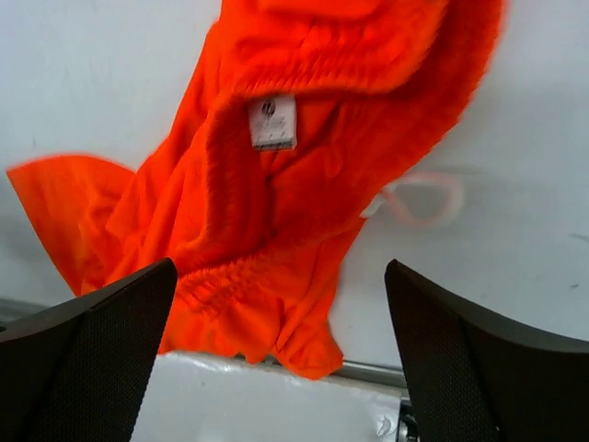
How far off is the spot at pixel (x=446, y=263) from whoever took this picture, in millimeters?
Estimated at 250 mm.
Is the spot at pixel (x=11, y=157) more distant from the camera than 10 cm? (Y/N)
Y.
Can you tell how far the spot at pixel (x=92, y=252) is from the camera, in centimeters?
33.1 cm.
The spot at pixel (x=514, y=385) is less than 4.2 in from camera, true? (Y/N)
Y.
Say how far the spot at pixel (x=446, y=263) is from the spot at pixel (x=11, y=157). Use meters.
The distance is about 0.378 m.
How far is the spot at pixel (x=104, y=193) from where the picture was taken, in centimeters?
The camera is 29.5 cm from the spot at pixel (x=104, y=193).
